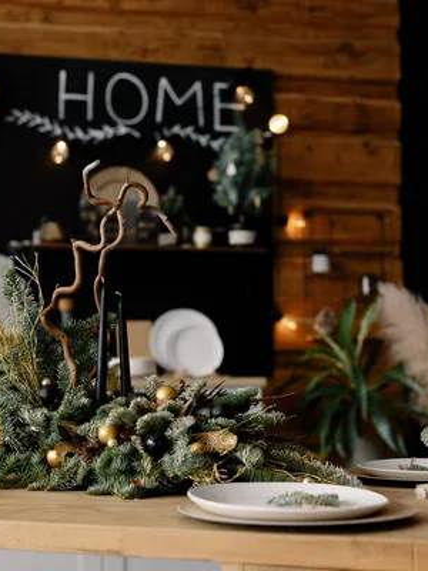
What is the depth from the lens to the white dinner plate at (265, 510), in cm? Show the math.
Opposite edges: (190, 501), (389, 501)
Real size across the line of sight ≈ 29.2 cm
Apparent size = 389 − 190 = 199 px
Focal length ≈ 1090 px
Distance from the camera = focal length × real size / apparent size = 1090 × 29.2 / 199 = 159.9 cm
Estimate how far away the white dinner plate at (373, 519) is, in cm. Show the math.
Opposite edges: (182, 515), (416, 515)
Real size across the line of sight ≈ 32.6 cm
Apparent size = 416 − 182 = 234 px
Distance from the camera = focal length × real size / apparent size = 1090 × 32.6 / 234 = 151.9 cm
